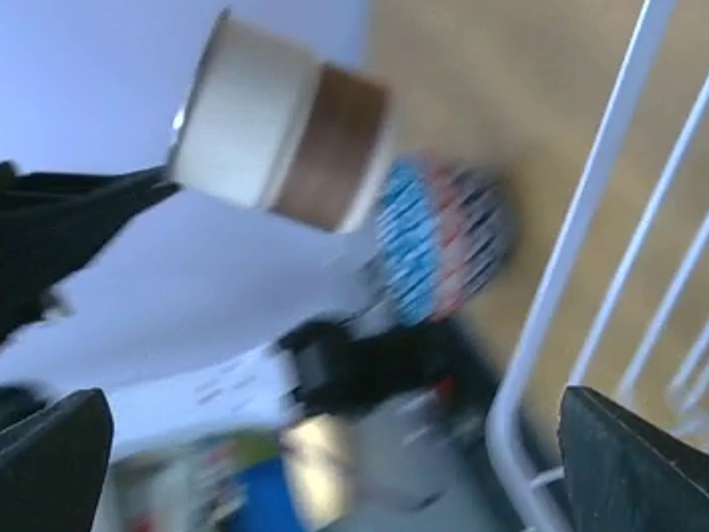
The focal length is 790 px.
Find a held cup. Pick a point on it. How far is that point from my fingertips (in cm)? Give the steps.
Where the fingertips would meet: at (332, 401), depth ~ 14.9 cm
Held cup: at (292, 133), depth ~ 32.0 cm
Ahead = object depth - fingertip depth = 32.0 - 14.9 = 17.1 cm
Right of the fingertips ~ -2.4 cm
Down from the fingertips ~ -8.6 cm
Straight-line distance = sqrt(ahead**2 + right**2 + down**2) = sqrt(17.1**2 + (-2.4)**2 + (-8.6)**2) = 19.3 cm
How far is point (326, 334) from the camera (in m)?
0.684
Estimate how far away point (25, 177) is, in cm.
34.0
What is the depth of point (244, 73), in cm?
31.4
